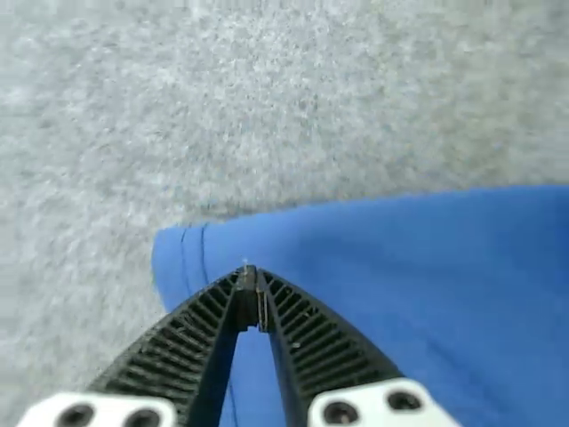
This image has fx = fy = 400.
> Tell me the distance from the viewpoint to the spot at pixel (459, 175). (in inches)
6.3 inches
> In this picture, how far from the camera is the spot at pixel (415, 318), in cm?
15.7 centimetres
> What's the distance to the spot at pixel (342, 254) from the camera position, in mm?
156 millimetres
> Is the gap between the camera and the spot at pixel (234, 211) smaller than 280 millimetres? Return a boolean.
true
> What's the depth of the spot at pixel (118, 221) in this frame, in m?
0.178 metres
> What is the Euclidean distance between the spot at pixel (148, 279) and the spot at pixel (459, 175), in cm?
13.6 centimetres
